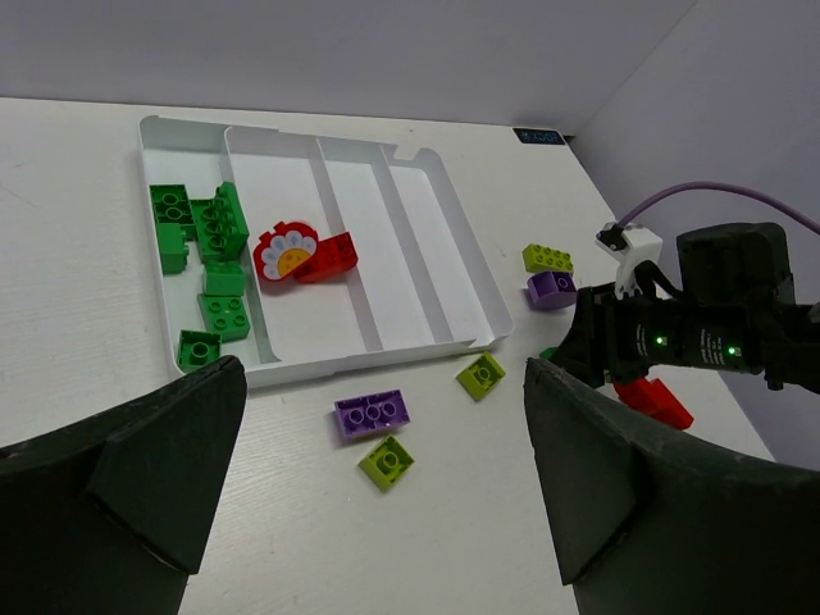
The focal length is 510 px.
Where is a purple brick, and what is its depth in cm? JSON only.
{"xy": [377, 413], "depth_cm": 43.9}
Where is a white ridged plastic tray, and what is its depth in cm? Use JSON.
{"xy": [419, 297], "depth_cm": 54.5}
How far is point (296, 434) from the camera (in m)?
0.420
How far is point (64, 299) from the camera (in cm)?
39.5
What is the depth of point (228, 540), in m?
0.362
